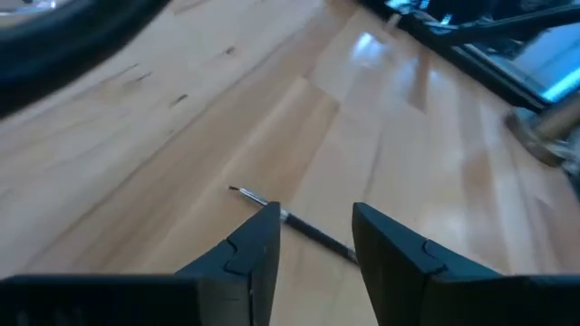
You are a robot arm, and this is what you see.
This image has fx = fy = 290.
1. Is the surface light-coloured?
Yes, the surface is light-coloured.
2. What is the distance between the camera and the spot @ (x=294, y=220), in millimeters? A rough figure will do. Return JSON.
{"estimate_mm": 169}
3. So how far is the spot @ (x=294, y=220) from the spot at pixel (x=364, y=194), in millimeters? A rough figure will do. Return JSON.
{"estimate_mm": 65}
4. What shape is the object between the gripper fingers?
Long and thin
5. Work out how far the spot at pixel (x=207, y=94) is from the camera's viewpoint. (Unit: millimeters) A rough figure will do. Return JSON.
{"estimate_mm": 200}
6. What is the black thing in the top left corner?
A thick, curved black tube-like object
